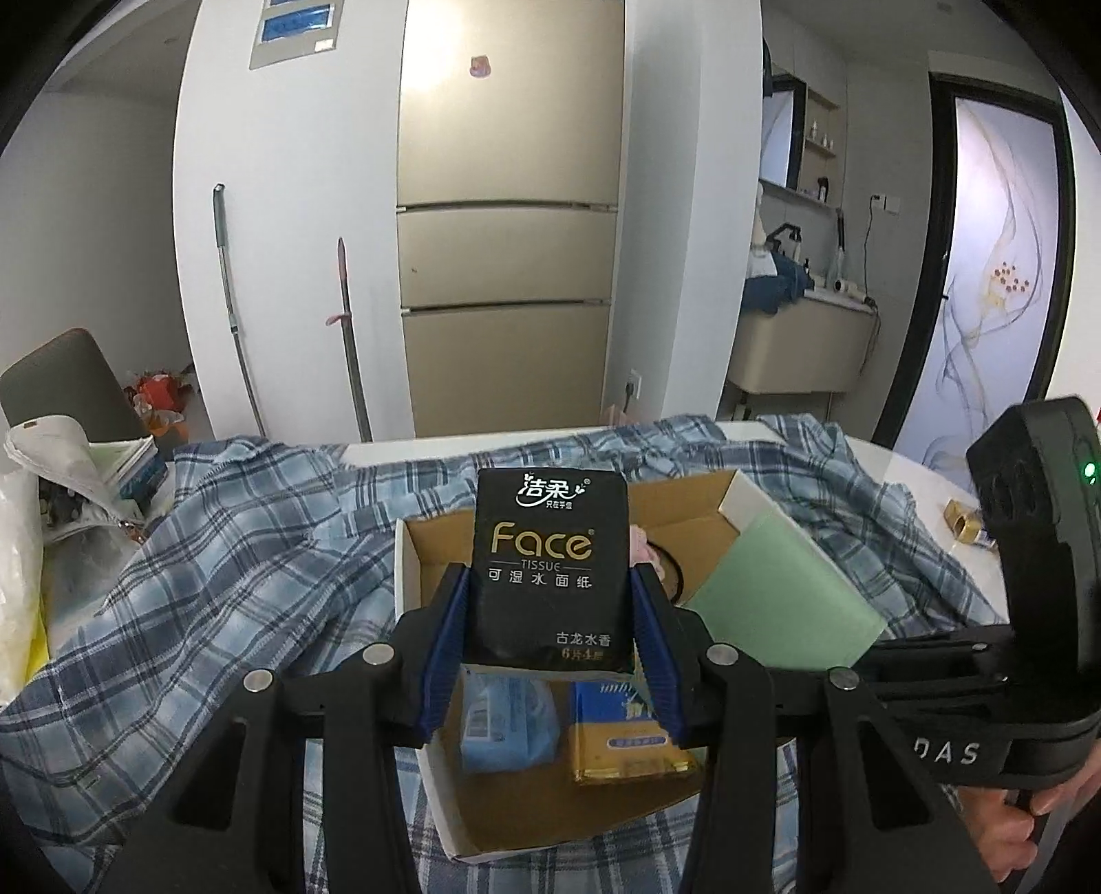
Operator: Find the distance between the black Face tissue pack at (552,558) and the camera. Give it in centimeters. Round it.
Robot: 12 centimeters
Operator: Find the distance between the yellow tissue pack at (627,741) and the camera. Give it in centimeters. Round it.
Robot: 15 centimeters
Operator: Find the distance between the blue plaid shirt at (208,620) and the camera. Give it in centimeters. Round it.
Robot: 17 centimeters
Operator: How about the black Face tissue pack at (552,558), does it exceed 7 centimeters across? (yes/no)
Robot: no
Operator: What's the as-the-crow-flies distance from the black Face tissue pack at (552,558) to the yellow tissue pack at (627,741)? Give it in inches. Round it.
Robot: 4 inches
